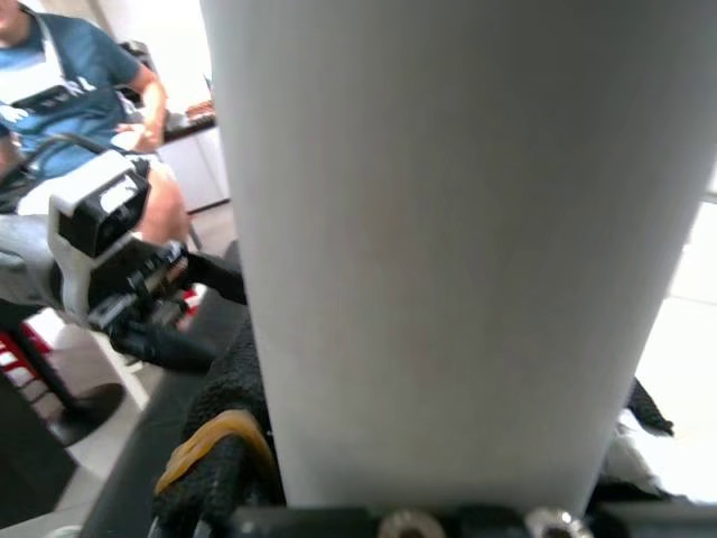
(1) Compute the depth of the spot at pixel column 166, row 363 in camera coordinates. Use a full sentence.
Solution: The distance from the camera to the spot at pixel column 166, row 363 is 24.8 centimeters.
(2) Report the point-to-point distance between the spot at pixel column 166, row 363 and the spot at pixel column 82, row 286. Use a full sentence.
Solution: The estimated distance from the spot at pixel column 82, row 286 to the spot at pixel column 166, row 363 is 6.7 centimeters.
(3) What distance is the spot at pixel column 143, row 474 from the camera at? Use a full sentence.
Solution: Seen from the camera, the spot at pixel column 143, row 474 lies at a depth of 27.9 centimeters.
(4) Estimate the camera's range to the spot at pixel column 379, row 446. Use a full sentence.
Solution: The depth at the spot at pixel column 379, row 446 is 6.0 centimeters.
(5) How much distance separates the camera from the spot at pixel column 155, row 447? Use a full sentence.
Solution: From the lens, the spot at pixel column 155, row 447 is about 29.7 centimeters away.
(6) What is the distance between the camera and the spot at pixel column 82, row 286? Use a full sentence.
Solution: From the viewpoint of this photo, the spot at pixel column 82, row 286 is 25.6 centimeters away.
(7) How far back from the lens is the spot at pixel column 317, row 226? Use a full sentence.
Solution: The spot at pixel column 317, row 226 lies at roughly 5.0 centimeters from the camera.
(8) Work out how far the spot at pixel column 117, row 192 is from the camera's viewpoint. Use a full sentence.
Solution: The image puts the spot at pixel column 117, row 192 at a depth of 24.2 centimeters.
